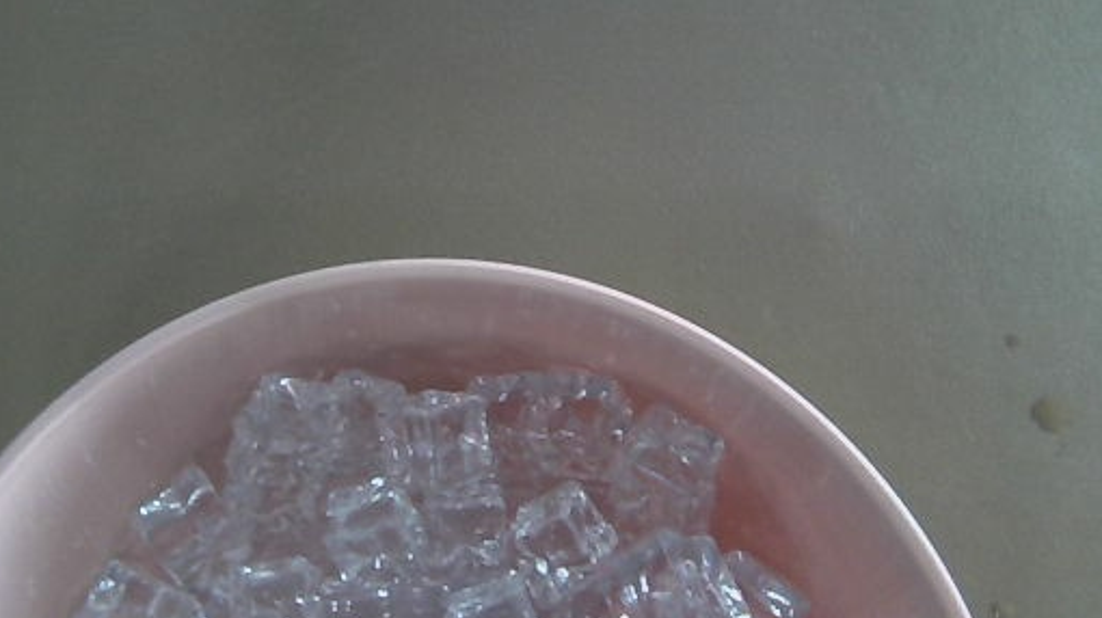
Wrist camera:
Q1. To grasp the ice at (x=565, y=534), what opening width is needed? (in metres) No need to be exact. Leave out the unit.
A1. 0.02

Q2. depth of the ice at (x=565, y=534)
(in metres) No need to be exact. Leave out the unit.
A2. 0.23

